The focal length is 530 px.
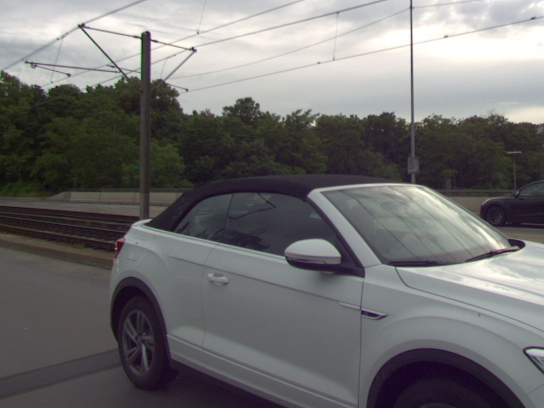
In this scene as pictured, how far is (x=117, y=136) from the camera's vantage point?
66244 millimetres

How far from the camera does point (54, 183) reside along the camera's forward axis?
65.7 metres

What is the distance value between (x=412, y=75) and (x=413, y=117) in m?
2.11

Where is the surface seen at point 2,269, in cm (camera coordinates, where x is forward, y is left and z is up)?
(1053, 476, -112)

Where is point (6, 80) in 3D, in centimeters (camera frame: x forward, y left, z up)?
(7142, 3257, 1513)

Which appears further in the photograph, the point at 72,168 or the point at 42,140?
the point at 42,140

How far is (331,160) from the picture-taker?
72113 mm

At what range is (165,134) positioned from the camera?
7545cm

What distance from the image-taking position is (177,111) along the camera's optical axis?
267 ft

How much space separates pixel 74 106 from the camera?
7352cm

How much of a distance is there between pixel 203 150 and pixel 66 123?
20.0m

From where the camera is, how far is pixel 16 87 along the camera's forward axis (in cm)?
7235

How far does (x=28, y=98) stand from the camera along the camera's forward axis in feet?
236

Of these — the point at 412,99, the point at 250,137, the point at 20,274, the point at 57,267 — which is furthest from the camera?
the point at 250,137

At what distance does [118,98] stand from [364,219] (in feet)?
274

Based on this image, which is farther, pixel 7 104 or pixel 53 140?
pixel 7 104

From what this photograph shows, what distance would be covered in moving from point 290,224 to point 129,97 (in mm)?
77100

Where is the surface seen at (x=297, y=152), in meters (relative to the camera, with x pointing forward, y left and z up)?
(67.85, -3.45, 6.35)

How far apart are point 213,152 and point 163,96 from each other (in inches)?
948

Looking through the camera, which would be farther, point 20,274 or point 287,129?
point 287,129

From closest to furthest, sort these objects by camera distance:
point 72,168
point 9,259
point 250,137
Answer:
point 9,259 < point 72,168 < point 250,137

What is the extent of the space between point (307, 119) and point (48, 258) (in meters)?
58.3

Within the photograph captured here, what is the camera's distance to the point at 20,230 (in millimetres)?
21649
